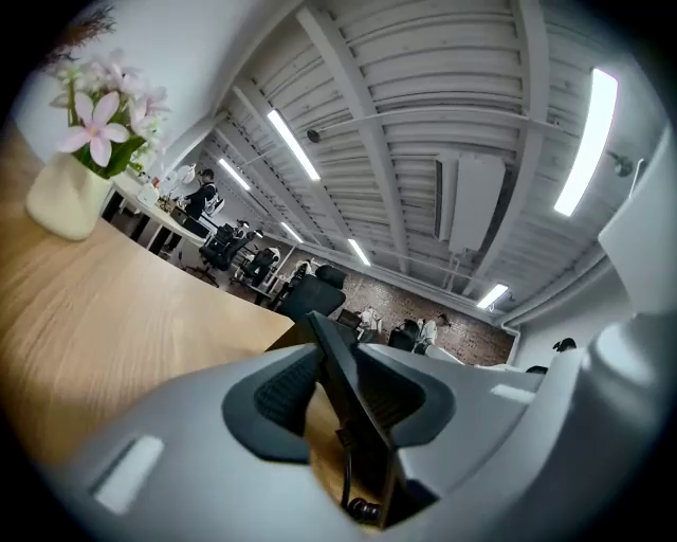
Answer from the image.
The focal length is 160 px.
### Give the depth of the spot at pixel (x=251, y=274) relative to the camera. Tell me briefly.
About 331 cm from the camera.

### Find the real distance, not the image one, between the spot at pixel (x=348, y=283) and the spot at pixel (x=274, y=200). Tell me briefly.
Roughly 369 cm.

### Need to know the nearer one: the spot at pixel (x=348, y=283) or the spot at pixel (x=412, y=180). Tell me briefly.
That's the spot at pixel (x=412, y=180).

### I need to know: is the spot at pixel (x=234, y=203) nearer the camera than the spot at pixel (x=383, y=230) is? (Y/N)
N

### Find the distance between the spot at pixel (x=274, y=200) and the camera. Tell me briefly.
Approximately 487 cm.

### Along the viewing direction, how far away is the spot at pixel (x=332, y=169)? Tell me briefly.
Approximately 277 cm.

